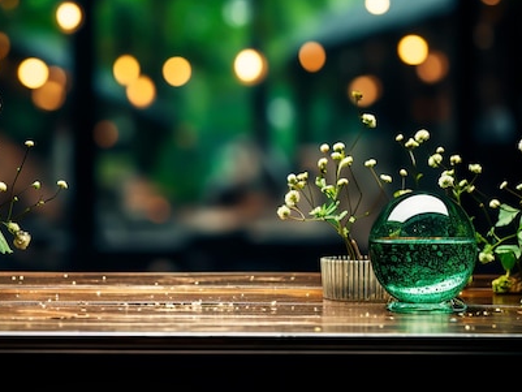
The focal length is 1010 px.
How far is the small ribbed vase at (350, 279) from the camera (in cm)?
234.4
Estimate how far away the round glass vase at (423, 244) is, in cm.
215.2
